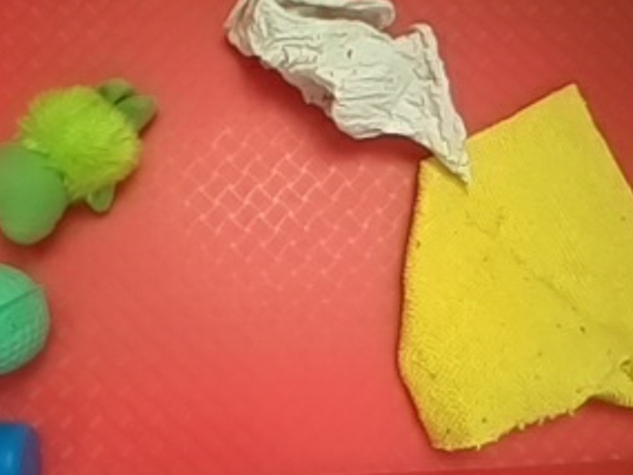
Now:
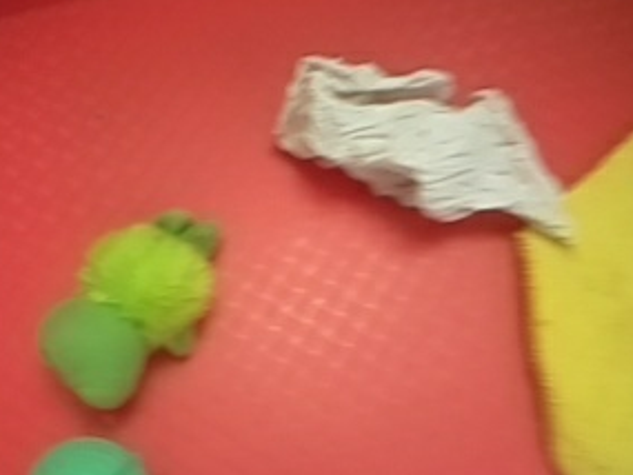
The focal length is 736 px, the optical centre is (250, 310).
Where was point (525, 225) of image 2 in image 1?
[429, 155]
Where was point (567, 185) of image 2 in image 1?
[476, 127]
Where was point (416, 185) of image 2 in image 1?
[333, 99]
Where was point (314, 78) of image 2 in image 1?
out of view
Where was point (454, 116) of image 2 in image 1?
[384, 43]
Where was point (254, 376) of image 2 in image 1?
[160, 241]
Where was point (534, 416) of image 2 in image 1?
[393, 323]
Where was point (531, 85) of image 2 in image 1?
[471, 27]
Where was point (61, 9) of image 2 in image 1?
out of view
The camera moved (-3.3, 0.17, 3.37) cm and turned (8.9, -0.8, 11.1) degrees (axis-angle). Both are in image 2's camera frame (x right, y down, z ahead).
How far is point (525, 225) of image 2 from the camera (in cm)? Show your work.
Same point in image 1: (429, 155)
Lens distortion: small
Without the rotation = (429, 155) rotated by (-8.9, 0.8, -11.1) degrees = (414, 239)
Disparity in x = 414 - 525 = -111 px
Pixels from centre = 414 - 250 = 164 px
Depth = (focal length * move right - pixels from centre * move ahead) / disparity = (736 * (-3.3) - 164 * 3.37) / (-111) = (-2428.8 - 552.68) / (-111) = -2981.48 / (-111) = 26.9 cm
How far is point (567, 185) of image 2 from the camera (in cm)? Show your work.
Same point in image 1: (476, 127)
Lens distortion: small
Without the rotation = (476, 127) rotated by (-8.9, 0.8, -11.1) degrees = (453, 204)
Disparity in x = 453 - 567 = -114 px
Pixels from centre = 453 - 250 = 203 px
Depth = (focal length * move right - pixels from centre * move ahead) / disparity = (736 * (-3.3) - 203 * 3.37) / (-114) = (-2428.8 - 684.11) / (-114) = -3112.91 / (-114) = 27.3 cm
